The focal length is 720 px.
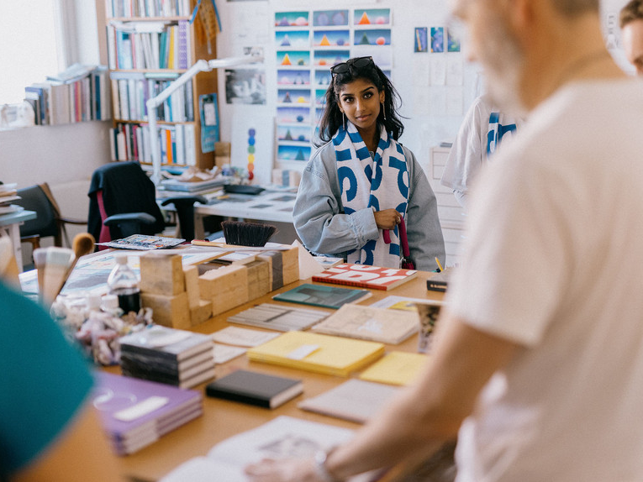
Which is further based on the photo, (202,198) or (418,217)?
(202,198)

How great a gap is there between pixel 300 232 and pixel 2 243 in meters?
1.69

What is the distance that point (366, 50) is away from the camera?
16.4 ft

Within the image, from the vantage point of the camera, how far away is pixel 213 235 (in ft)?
16.8

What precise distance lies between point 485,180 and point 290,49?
4.62 m

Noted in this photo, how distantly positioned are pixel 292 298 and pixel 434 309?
628mm

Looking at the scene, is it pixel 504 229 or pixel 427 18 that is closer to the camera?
pixel 504 229

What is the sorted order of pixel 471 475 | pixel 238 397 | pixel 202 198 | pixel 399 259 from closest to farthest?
pixel 471 475, pixel 238 397, pixel 399 259, pixel 202 198

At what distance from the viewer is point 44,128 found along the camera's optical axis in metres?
5.34

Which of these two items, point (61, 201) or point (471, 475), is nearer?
point (471, 475)

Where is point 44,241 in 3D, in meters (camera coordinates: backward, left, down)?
(-5.26, 2.01, 0.00)

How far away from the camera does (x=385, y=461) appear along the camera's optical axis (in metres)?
1.02

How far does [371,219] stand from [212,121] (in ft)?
9.77

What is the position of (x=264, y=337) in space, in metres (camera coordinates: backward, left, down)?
(-1.93, 0.15, 0.26)

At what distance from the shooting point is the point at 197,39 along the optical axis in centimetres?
538

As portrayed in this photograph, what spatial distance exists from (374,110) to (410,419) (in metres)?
2.32

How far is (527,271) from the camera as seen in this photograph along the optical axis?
0.82 m

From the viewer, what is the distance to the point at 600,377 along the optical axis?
90 centimetres

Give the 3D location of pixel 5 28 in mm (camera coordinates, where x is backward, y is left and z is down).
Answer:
(-5274, 2300, -1545)

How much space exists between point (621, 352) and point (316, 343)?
3.42 feet

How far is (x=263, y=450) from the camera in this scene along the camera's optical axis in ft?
4.39

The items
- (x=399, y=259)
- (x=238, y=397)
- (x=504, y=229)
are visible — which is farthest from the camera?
(x=399, y=259)

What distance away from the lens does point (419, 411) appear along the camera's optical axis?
0.95 m
